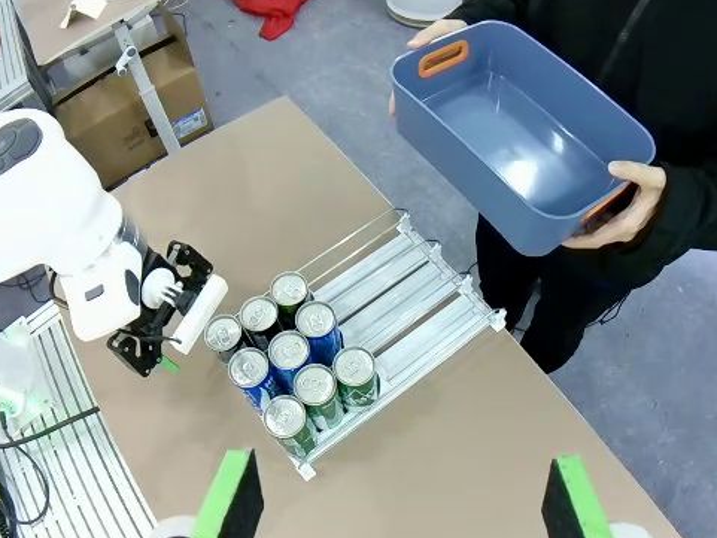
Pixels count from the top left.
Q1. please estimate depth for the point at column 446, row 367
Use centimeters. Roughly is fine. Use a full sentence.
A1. The range from the camera to the point at column 446, row 367 is 77 centimeters.

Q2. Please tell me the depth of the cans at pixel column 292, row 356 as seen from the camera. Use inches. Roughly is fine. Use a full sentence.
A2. The cans at pixel column 292, row 356 is at a depth of 25 inches.

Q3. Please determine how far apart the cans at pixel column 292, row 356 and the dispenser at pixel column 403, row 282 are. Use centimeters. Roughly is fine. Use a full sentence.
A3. Measured point to point, the cans at pixel column 292, row 356 and the dispenser at pixel column 403, row 282 are 26 centimeters apart.

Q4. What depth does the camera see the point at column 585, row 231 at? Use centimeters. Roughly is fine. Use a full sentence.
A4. The estimated depth of the point at column 585, row 231 from the camera is 57 centimeters.

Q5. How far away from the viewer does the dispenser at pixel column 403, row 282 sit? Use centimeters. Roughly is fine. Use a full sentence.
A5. The dispenser at pixel column 403, row 282 sits 85 centimeters from the camera.

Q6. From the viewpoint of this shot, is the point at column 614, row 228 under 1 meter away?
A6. Yes.

